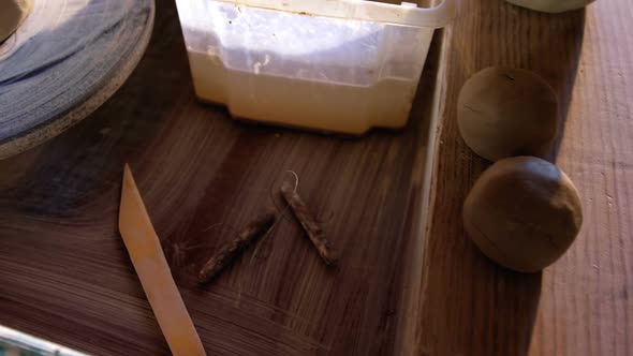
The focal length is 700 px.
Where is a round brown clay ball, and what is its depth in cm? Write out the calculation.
Pixel: (523, 213)
Endpoints: (464, 209), (582, 218)
Size in pixels = √((582 − 464)² + (218 − 209)²) = 118 px
Actual size ≈ 8.0 cm
Depth = focal length × actual size ÷ size in pixels = 700 × 8.0 ÷ 118 = 47.5 cm
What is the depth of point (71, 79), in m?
0.600
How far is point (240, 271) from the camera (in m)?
0.612
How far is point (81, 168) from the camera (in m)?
0.675
